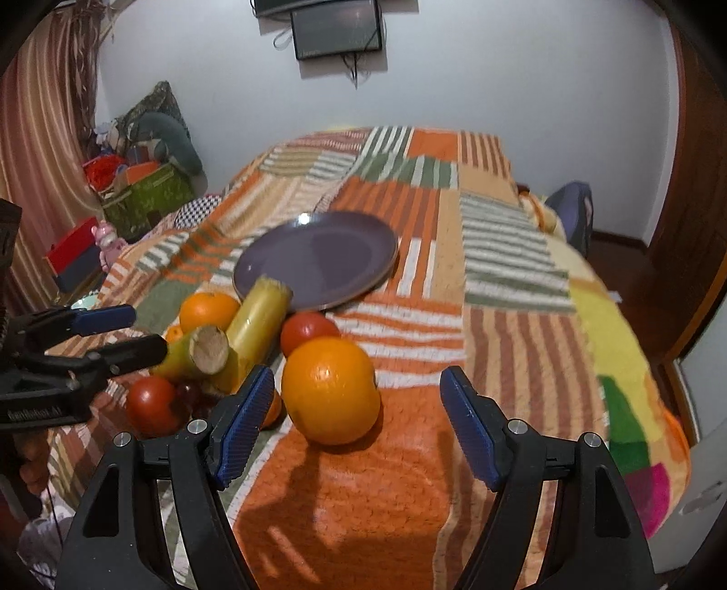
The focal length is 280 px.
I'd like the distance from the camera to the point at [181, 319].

219 mm

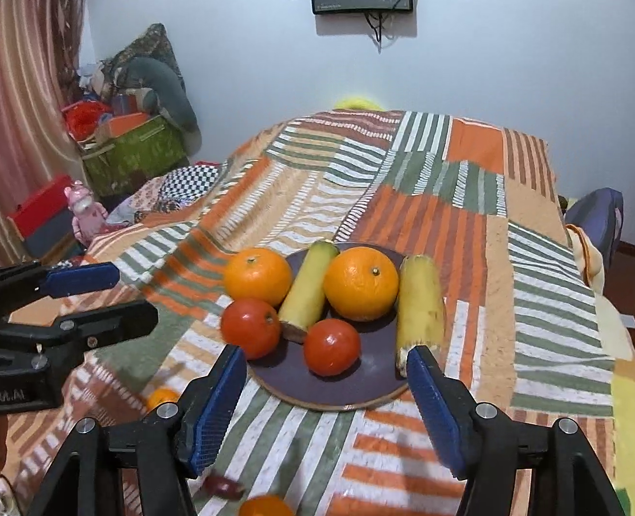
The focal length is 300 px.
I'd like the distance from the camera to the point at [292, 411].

206 mm

